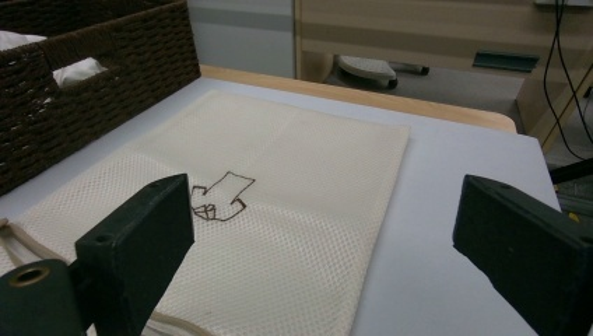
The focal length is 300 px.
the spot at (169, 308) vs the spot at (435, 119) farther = the spot at (435, 119)
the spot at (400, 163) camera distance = 31.7 centimetres
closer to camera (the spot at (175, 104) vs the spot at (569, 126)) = the spot at (175, 104)
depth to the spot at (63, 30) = 53.8 centimetres
